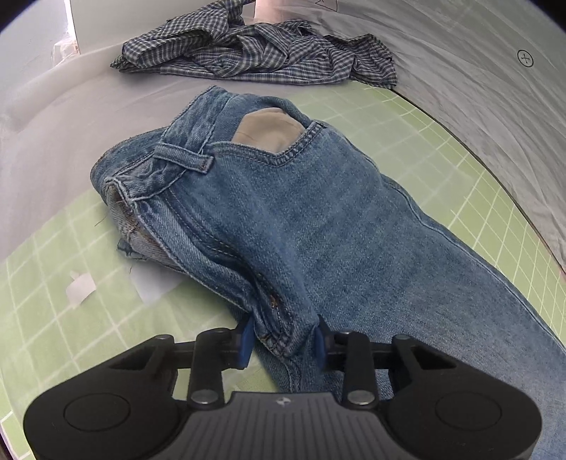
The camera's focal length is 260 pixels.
What depth does the camera see the crumpled checked shirt seen at (262, 53) at? Reply in plain English.
Answer: The camera is 30.3 centimetres from the crumpled checked shirt seen at (262, 53).
Tell me the distance between the spot at (149, 289) and the spot at (292, 38). Reply in plain English.
Answer: Best guess: 45.5 centimetres.
Find the real distance, not the image one, between the spot at (448, 118) and the spot at (465, 119). Reply in plain English.
Answer: I get 3.1 centimetres.
